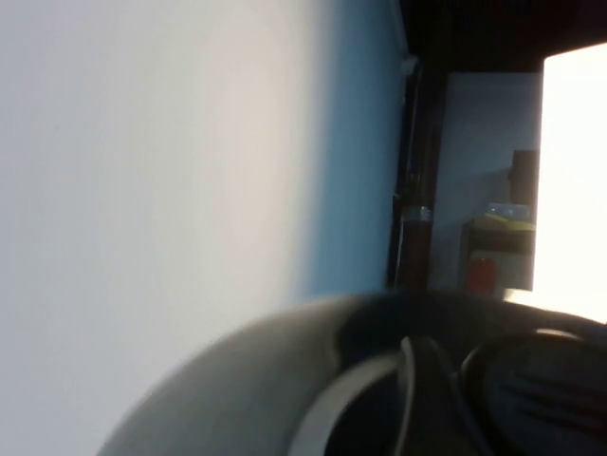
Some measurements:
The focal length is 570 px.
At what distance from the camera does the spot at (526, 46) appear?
159 centimetres.

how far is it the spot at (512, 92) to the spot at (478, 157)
20 centimetres.

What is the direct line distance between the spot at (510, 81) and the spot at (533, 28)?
15 centimetres.

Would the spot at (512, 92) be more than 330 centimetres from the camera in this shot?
No.

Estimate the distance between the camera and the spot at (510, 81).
159 centimetres.

